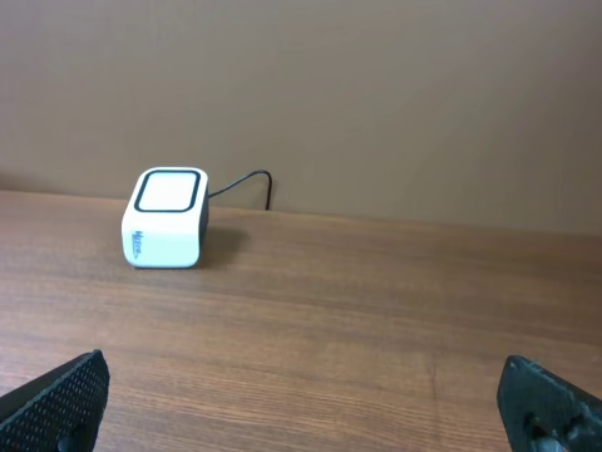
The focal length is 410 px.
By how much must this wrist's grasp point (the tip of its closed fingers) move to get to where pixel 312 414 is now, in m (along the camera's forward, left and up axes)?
(0.212, -0.009, -0.108)

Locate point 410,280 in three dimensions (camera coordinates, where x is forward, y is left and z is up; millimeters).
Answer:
(477, -129, -64)

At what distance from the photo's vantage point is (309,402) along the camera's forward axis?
316 mm

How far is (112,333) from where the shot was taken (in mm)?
383

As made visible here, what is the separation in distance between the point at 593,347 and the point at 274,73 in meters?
0.486

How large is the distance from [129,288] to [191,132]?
26.8 centimetres

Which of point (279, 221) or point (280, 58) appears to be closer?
point (280, 58)

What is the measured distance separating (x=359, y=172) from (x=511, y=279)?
24.9 centimetres

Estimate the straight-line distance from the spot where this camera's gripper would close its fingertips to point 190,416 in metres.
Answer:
0.247

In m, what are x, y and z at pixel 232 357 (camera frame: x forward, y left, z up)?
(0.359, 0.060, -0.115)

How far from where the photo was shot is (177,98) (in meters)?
0.594

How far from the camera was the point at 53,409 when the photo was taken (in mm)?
75

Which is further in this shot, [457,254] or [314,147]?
[314,147]

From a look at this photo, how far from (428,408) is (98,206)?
1.854ft

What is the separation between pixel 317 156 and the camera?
1.974 feet

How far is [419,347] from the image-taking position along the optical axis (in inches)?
14.78

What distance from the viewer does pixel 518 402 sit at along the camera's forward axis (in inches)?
3.39

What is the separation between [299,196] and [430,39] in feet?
0.925

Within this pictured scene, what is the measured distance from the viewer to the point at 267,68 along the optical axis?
556 millimetres

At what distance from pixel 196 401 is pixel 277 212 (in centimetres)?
36.6

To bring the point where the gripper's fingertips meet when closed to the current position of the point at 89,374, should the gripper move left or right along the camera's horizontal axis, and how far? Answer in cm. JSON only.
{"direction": "left", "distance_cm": 4.6}

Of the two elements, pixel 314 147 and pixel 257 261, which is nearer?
pixel 257 261

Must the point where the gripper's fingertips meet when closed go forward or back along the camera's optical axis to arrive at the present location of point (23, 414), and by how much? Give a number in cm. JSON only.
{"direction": "back", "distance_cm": 2.7}

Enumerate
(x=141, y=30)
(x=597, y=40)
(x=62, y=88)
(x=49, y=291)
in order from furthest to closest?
(x=62, y=88) → (x=141, y=30) → (x=597, y=40) → (x=49, y=291)

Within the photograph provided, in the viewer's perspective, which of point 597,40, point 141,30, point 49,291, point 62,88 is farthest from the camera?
point 62,88

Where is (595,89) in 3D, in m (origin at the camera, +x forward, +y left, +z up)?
(0.510, -0.375, 0.173)

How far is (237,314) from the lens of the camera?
412 millimetres
